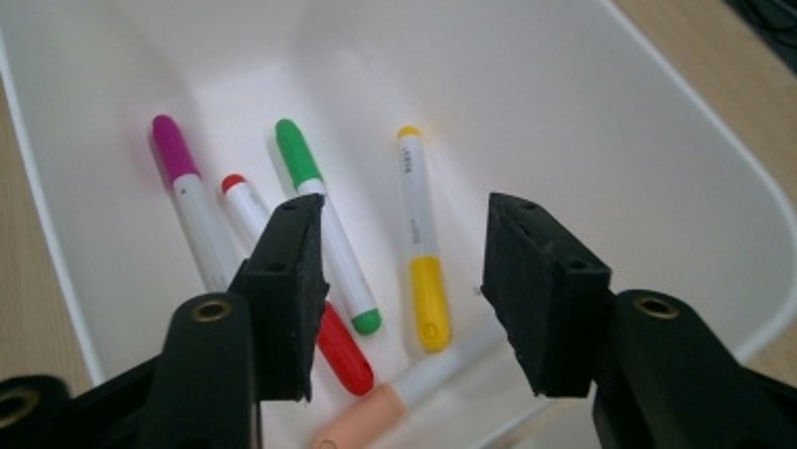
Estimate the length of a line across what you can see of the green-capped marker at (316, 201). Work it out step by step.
True size: about 13.3 cm
Opposite edges: (283, 121), (371, 332)
Size in the image = sqrt((371 - 283)^2 + (332 - 121)^2) = 229 px
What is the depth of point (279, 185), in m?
0.27
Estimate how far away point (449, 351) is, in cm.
23.5
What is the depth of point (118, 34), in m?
0.23
